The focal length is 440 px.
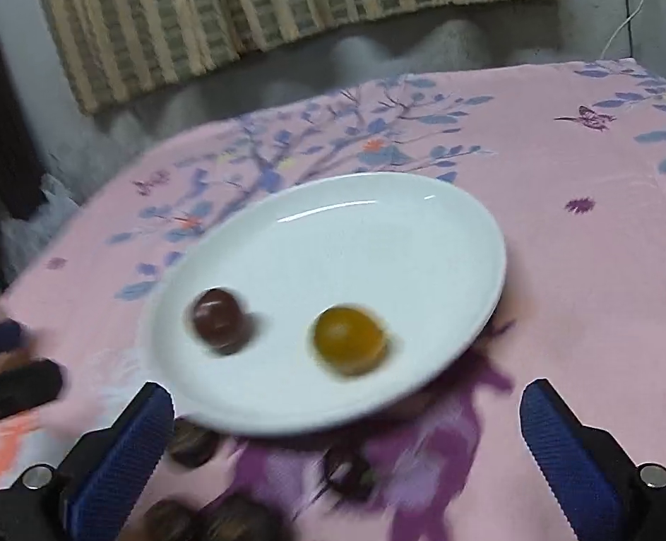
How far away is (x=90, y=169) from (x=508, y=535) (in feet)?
4.532

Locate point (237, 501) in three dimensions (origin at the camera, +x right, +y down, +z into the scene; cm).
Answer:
(-4.6, 11.1, 18.5)

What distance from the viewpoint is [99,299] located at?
0.408 m

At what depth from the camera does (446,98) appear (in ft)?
1.867

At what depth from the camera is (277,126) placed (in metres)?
0.651

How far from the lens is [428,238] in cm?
32.1

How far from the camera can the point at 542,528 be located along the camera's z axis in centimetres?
15.0

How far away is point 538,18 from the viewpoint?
876 millimetres

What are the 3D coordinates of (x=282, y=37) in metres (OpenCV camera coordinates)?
(-0.123, -0.547, 0.914)

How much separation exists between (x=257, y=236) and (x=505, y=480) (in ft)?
0.948

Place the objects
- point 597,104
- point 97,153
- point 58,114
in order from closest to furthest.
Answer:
point 597,104, point 97,153, point 58,114

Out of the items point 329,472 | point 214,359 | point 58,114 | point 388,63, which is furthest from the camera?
point 58,114

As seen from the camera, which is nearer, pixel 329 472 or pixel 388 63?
pixel 329 472

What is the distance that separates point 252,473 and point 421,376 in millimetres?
109

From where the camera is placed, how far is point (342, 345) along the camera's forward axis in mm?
233

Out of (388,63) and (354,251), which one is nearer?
(354,251)

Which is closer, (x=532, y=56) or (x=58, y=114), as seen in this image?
(x=532, y=56)

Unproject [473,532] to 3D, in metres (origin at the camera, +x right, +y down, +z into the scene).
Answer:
(0.061, 0.117, 0.161)

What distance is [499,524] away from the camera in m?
0.160

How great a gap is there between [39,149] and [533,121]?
174.5cm

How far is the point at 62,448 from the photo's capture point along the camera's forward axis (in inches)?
10.28

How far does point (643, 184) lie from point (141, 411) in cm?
38.6

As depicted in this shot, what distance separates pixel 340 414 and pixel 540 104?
0.483m
